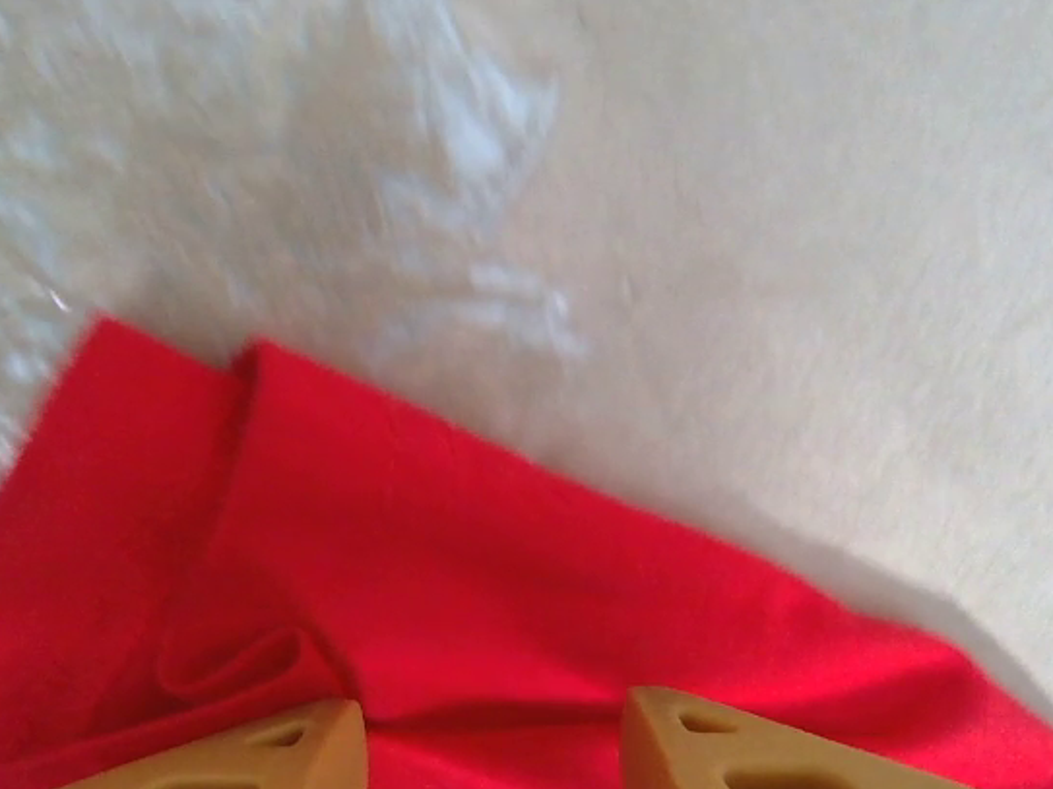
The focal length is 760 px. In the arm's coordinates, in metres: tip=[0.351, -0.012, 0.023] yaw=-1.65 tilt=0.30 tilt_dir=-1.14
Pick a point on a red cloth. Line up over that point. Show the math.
Red cloth: pixel (212, 549)
Where the gripper would land: (476, 703)
Gap right in the image: about -0.030 m
Gap up in the image: about 0.025 m
Image right, in the arm's axes = (cos(yaw), sin(yaw)) = (cos(-1.65), sin(-1.65)) = (-0.079, -0.997)
Image up, in the arm's axes = (-sin(yaw), cos(yaw)) = (0.997, -0.079)
Move = gap right * image right + gap up * image up = -0.030 * (-0.079, -0.997) + 0.025 * (0.997, -0.079) = (0.027, 0.028) m
Goal = tip + move = (0.351, -0.012) + (0.027, 0.028) = (0.378, 0.016) m
Distance to move = sqrt(0.027^2 + 0.028^2) = 0.039 m
Already lined up (within 0.02 m)? 0.039 >= 0.02, so no
